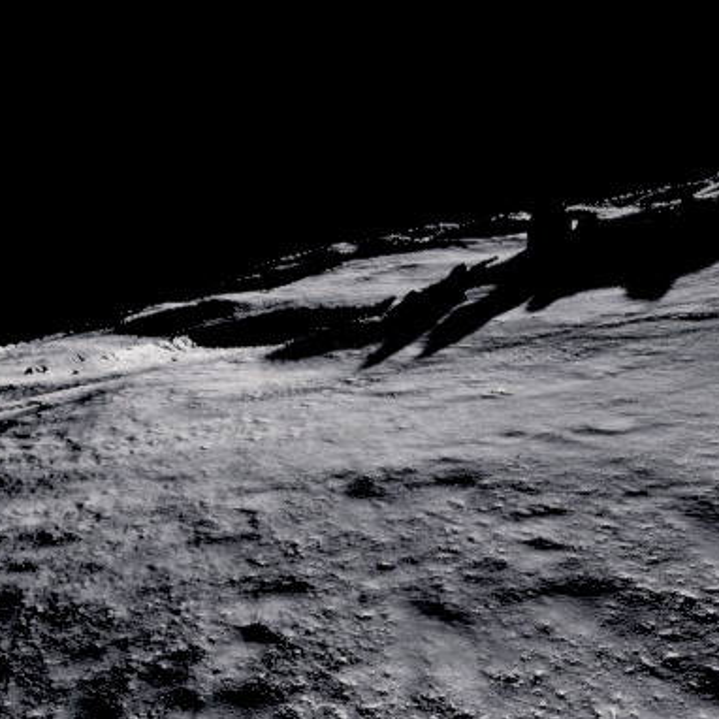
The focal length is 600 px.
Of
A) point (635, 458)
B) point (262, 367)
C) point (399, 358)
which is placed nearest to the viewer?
point (635, 458)

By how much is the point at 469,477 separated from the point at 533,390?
6.20 metres

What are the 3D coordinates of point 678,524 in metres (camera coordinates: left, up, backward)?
(-4.41, -2.31, -8.01)

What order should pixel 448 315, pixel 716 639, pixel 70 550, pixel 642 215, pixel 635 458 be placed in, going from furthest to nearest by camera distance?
1. pixel 642 215
2. pixel 448 315
3. pixel 70 550
4. pixel 635 458
5. pixel 716 639

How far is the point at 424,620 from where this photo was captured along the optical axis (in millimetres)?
7062

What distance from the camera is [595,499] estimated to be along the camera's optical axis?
922cm

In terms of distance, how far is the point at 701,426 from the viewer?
11.3 m

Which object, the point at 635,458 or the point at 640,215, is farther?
the point at 640,215

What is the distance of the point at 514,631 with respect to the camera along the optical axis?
6.51 metres

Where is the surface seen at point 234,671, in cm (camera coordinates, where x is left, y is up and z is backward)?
(149, -375, -678)

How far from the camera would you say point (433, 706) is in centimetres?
567

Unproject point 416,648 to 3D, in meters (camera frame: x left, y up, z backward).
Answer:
(-0.67, -3.37, -6.58)

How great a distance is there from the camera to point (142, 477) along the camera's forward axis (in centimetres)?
1486

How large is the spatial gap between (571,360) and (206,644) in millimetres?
15238

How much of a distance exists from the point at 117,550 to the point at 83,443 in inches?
372

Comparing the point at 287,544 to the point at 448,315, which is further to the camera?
the point at 448,315

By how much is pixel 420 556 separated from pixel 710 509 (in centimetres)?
414

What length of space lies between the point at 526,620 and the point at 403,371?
1675 centimetres

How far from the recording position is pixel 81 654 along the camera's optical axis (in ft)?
25.3

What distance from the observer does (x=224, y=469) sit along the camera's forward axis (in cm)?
1430

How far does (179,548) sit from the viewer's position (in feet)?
33.8

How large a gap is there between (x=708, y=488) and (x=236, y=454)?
10.7 metres

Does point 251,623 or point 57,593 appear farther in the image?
point 57,593
